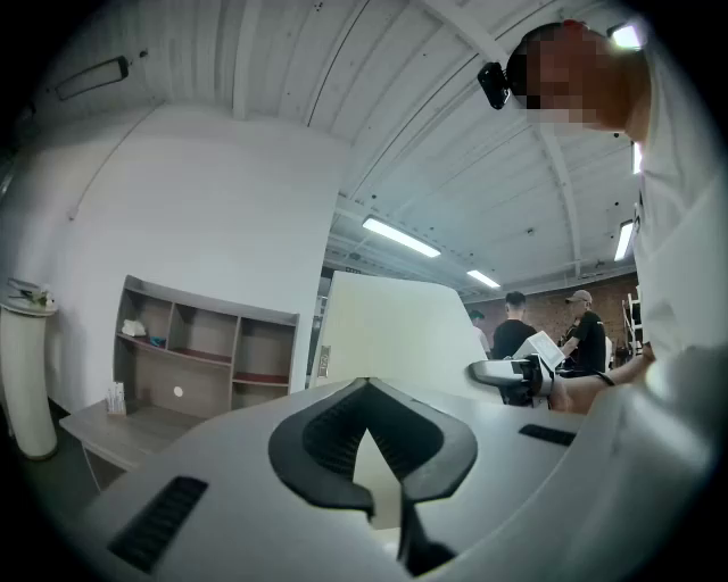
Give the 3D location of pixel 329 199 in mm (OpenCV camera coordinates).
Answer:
(-244, -624, 1092)

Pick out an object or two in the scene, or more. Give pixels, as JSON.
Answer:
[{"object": "board", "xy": [391, 331]}]

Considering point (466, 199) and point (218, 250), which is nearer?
point (218, 250)

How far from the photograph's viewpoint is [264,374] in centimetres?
73.4

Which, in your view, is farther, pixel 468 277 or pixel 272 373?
pixel 468 277

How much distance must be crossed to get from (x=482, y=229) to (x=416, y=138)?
1.701 meters

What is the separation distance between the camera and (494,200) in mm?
1636

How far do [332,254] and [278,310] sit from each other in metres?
2.742

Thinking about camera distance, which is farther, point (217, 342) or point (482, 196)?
point (482, 196)

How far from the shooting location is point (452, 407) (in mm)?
69

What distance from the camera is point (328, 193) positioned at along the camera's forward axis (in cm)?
109.7

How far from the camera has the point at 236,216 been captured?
787 millimetres

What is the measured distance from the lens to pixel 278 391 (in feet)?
2.435

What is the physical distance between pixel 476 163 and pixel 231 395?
2450mm

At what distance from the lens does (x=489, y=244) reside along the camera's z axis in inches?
99.32

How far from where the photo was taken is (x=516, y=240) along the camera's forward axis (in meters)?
2.201

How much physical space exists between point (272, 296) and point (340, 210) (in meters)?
1.575

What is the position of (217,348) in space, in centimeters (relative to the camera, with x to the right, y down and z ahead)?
(-70.4, 28.2, 65.2)
